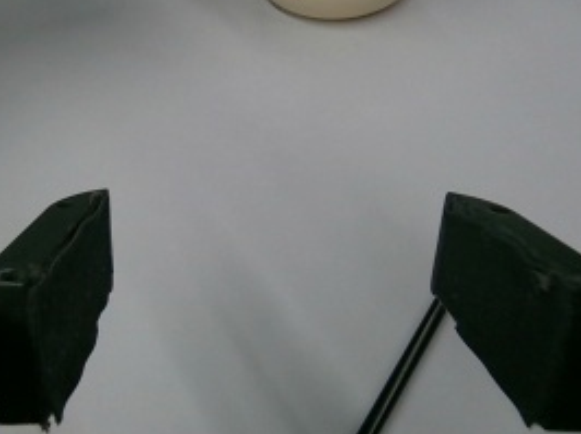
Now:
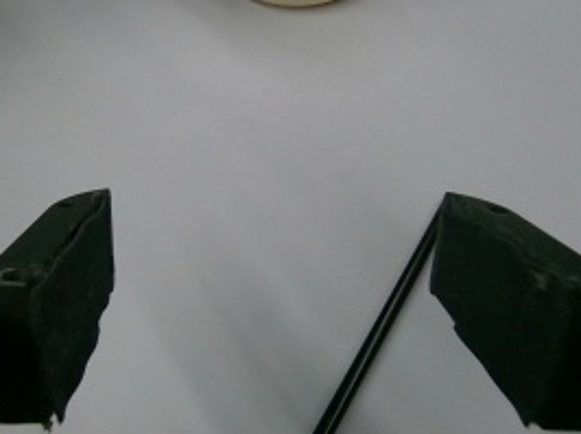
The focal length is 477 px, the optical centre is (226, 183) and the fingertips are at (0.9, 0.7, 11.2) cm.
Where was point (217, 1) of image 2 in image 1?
[247, 11]
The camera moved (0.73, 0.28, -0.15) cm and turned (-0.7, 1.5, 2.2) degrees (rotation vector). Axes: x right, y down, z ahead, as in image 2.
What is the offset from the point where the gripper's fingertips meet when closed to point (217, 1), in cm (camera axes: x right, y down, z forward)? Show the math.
In image 1: (247, 11)
Lens distortion: small
Without the rotation = (247, 11) rotated by (0.7, -1.5, -2.2) degrees = (228, 4)
Disparity in x = 228 - 217 = 11 px
Pixels from centre = 228 - 226 = 2 px
Depth = (focal length * move right - pixels from centre * move ahead) / disparity = (477 * 0.73 - 2 * (-0.15)) / 11 = (348.21 - (-0.3)) / 11 = 348.51 / 11 = 31.7 cm
Right of the camera = (x - centre x) * depth / focal length = (217 - 226) * 31.7 / 477 = -0.6 cm
Down from the camera = (y - centre y) * depth / focal length = (1 - 183) * 31.7 / 477 = -12.1 cm
Offset = (right, down, depth) - fingertips = (-0.6, -12.1, 31.7) - (0.9, 0.7, 11.2) = (-1.5, -12.8, 20.5) cm
Would closing now pinch that exact spot? no
